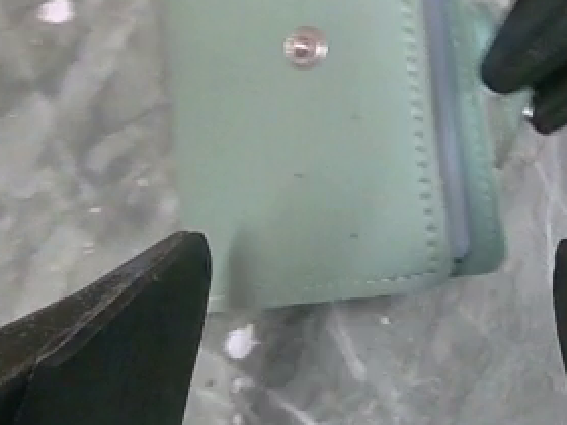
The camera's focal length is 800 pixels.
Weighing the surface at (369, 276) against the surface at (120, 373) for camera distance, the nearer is the surface at (120, 373).
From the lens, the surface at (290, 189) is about 0.16m away.
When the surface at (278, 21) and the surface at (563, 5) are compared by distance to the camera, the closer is the surface at (563, 5).
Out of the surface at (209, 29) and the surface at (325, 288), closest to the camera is the surface at (325, 288).
